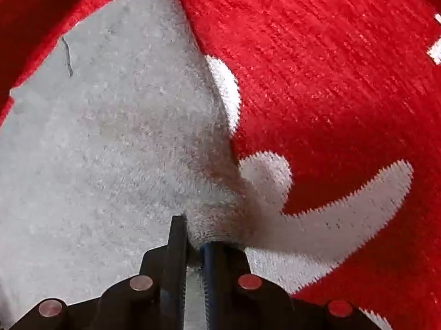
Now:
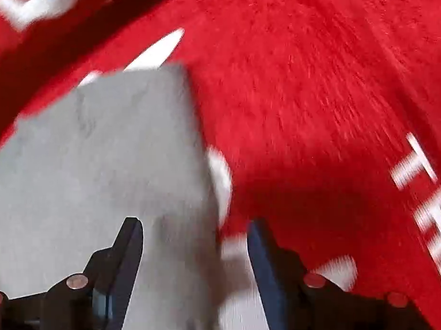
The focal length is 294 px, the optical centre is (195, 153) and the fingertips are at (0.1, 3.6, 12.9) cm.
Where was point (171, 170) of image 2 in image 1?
[166, 86]
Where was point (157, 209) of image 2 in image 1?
[157, 134]
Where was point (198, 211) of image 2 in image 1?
[204, 123]
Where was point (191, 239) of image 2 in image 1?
[199, 162]
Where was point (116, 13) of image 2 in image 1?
out of view
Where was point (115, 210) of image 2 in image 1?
[119, 153]
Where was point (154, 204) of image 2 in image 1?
[153, 130]
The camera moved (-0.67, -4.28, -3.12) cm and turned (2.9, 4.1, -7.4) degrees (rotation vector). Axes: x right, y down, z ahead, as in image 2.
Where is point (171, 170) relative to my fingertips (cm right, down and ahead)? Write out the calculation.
In image 1: (166, 86)
Lens distortion: small
Corrected for the turn = (166, 86) rotated by (-2.9, -4.1, 7.4) degrees = (153, 96)
Shift in y = 96 − 170 = -74 px
Pixels from centre = 96 − 153 = -57 px
Depth = (focal length × move down − pixels from centre × move ahead) / shift = (294 × (-4.28) − (-57) × (-3.12)) / (-74) = (-1258.32 − 177.84) / (-74) = -1436.16 / (-74) = 19.4 cm
Right of the camera = (x − centre x) × depth / focal length = (171 − 195) × 19.4 / 294 = -1.6 cm
Down from the camera = (y − centre y) × depth / focal length = (170 − 153) × 19.4 / 294 = 1.1 cm
From the fingertips = (right, down, depth) − fingertips = (-1.6, 1.1, 19.4) − (0.1, 3.6, 12.9) = (-1.7, -2.5, 6.5) cm
If I closed now, would that point be between the fingertips? no
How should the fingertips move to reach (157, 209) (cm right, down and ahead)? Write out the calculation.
In image 1: (157, 134)
Lens distortion: small
Corrected for the turn = (157, 134) rotated by (-2.9, -4.1, 7.4) degrees = (137, 143)
Shift in y = 143 − 209 = -66 px
Pixels from centre = 143 − 153 = -10 px
Depth = (focal length × move down − pixels from centre × move ahead) / shift = (294 × (-4.28) − (-10) × (-3.12)) / (-66) = (-1258.32 − 31.2) / (-66) = -1289.52 / (-66) = 19.5 cm
Right of the camera = (x − centre x) × depth / focal length = (157 − 195) × 19.5 / 294 = -2.5 cm
Down from the camera = (y − centre y) × depth / focal length = (209 − 153) × 19.5 / 294 = 3.7 cm
From the fingertips = (right, down, depth) − fingertips = (-2.5, 3.7, 19.5) − (0.1, 3.6, 12.9) = (-2.6, 0.1, 6.6) cm
If I closed now, would that point be between the fingertips? no
